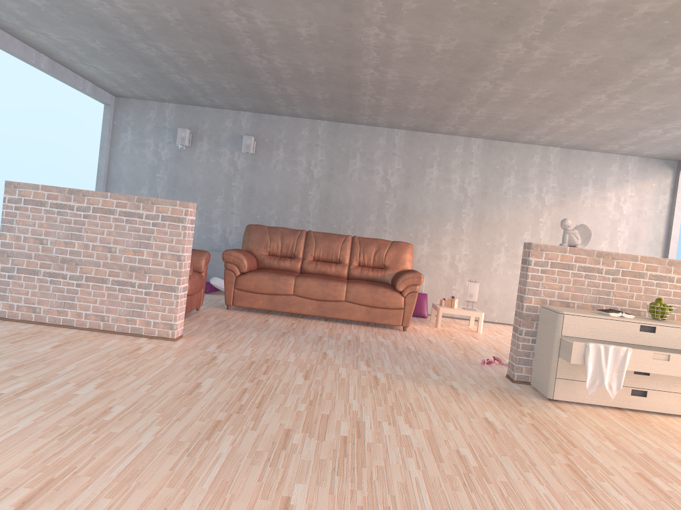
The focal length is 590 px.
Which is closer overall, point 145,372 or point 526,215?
point 145,372

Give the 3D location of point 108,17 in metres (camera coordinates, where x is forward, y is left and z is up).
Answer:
(4.76, 1.87, 1.92)

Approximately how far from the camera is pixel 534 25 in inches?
153

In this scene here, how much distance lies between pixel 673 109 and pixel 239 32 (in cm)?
401

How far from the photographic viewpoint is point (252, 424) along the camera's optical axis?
2.79 metres

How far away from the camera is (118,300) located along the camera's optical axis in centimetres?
445

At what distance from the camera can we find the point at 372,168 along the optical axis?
26.3 ft

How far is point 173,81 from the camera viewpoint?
6.74 meters

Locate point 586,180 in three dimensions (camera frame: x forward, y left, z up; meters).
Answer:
(7.95, -3.32, 1.01)

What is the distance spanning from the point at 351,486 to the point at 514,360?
2.55 m

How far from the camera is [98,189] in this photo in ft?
26.3

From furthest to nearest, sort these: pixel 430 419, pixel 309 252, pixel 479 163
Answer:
1. pixel 479 163
2. pixel 309 252
3. pixel 430 419

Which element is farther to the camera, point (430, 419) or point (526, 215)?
point (526, 215)

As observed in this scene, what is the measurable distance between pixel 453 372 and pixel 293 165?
14.3 ft

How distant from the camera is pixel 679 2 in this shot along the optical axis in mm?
3328

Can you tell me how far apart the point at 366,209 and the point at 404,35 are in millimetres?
3806

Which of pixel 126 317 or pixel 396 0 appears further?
pixel 126 317

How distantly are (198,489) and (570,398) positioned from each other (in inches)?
109

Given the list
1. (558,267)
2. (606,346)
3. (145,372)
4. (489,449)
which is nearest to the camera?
(489,449)

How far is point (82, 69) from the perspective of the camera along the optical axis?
667 centimetres

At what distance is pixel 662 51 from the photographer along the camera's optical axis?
408cm

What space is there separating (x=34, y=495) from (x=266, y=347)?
277cm

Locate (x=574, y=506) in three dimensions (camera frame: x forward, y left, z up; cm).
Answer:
(229, -91, -98)
